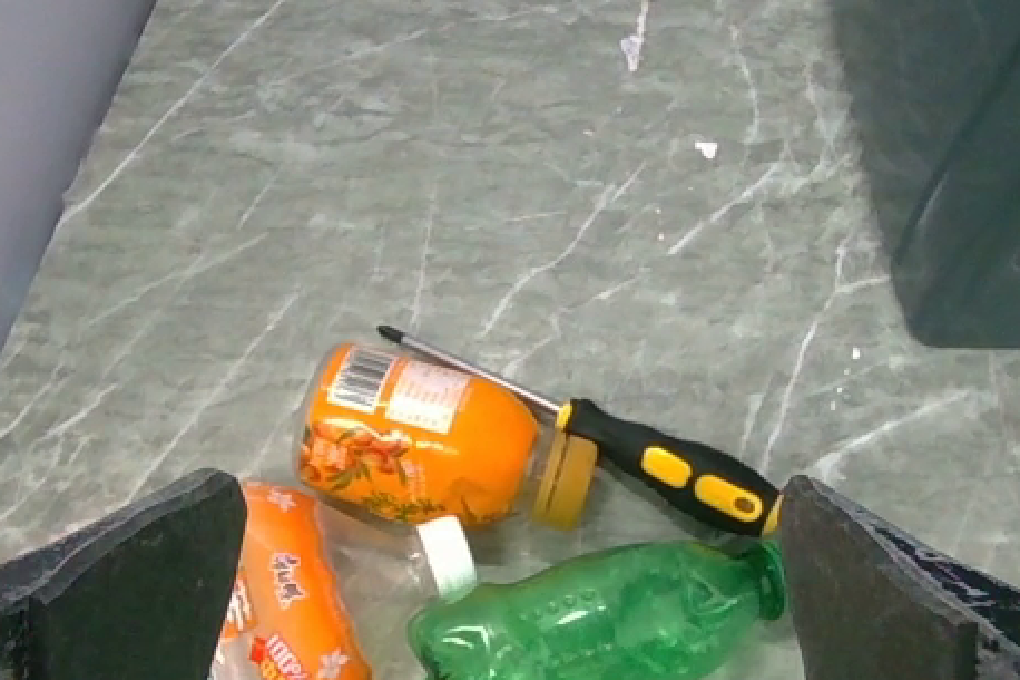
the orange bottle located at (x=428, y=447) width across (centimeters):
6.0
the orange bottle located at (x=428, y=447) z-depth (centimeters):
37.7
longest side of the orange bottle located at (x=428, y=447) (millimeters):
116
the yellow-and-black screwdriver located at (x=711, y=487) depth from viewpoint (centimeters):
40.0
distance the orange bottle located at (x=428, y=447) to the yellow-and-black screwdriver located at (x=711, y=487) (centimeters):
11.8
